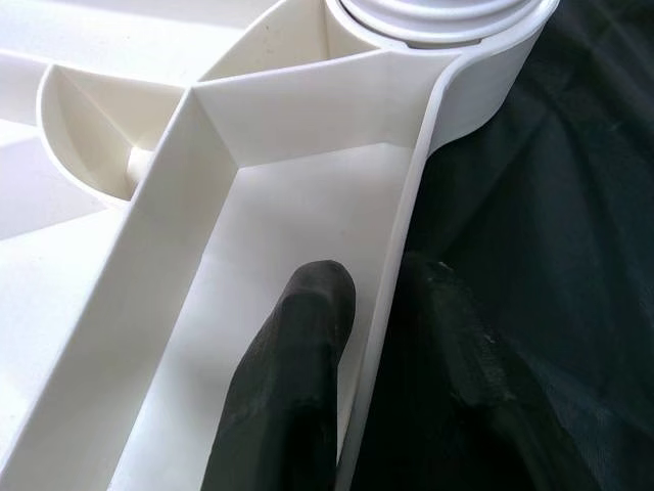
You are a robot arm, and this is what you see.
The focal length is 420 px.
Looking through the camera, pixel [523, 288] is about 11 cm away.
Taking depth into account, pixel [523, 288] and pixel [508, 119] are 6 cm apart.
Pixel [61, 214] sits 14 cm from the camera.
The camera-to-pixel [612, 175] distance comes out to 13 cm.
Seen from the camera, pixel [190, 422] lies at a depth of 11 cm.
